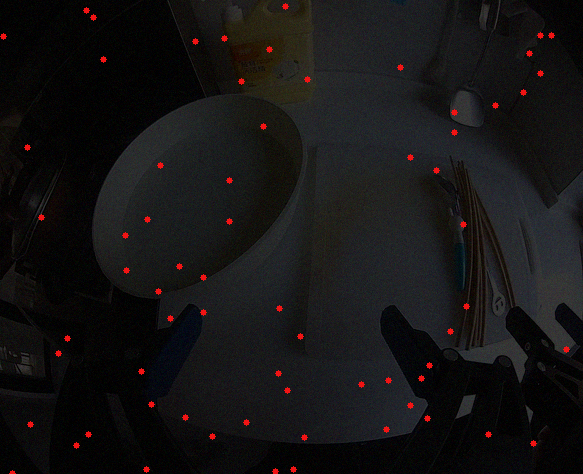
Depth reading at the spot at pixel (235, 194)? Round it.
26 centimetres from the camera.
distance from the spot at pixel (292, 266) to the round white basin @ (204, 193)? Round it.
~14 centimetres
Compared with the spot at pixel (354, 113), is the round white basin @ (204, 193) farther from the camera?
nope
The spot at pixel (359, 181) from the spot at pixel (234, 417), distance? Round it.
roughly 32 centimetres
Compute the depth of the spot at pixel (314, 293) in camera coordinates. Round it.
22 centimetres from the camera.
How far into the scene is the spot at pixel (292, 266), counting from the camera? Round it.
It's about 24 centimetres away.
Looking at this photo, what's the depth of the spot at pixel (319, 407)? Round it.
I'd estimate 18 centimetres.
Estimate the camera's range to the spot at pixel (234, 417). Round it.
Depth: 18 centimetres.
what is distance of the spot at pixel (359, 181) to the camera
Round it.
Its depth is about 26 centimetres.
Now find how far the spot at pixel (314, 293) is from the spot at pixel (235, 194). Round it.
The distance is about 15 centimetres.
